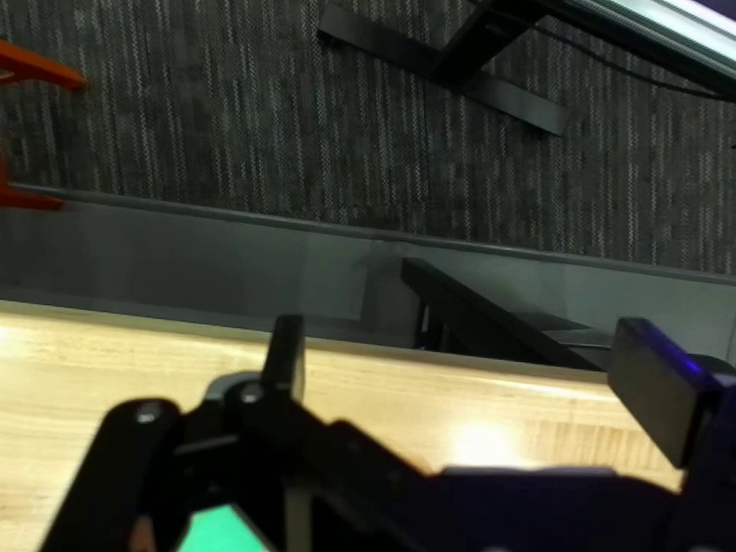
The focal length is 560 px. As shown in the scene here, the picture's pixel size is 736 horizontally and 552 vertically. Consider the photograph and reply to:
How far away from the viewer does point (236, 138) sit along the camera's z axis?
4.312 ft

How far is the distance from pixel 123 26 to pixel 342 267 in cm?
74.3

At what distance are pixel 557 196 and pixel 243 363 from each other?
119.6cm

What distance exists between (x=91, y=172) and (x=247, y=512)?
1.382 meters

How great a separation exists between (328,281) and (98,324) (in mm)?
1029

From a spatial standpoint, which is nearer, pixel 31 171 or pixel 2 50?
pixel 2 50

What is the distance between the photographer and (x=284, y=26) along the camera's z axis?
50.61 inches

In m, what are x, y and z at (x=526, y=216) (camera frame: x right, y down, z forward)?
(0.387, -0.145, 1.383)

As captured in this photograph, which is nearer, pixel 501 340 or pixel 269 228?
pixel 501 340

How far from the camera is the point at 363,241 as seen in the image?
53.56 inches

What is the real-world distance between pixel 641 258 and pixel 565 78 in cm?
48.3

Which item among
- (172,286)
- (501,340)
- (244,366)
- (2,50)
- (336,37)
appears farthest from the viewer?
(172,286)

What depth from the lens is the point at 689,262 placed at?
1.434 m

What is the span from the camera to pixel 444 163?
4.432 ft

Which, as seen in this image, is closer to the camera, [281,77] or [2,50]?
[2,50]

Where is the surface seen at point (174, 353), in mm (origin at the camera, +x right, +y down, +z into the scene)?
(-118, 47, 341)

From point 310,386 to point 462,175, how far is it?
3.572 ft

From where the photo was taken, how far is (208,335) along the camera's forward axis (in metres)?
0.349

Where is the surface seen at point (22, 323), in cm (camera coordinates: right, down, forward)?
(-20.8, 2.8, 33.5)

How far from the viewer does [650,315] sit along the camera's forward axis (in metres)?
1.430

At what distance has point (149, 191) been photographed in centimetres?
132.1

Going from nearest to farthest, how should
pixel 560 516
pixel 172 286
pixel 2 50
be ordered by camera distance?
1. pixel 560 516
2. pixel 2 50
3. pixel 172 286

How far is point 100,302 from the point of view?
1.347 meters
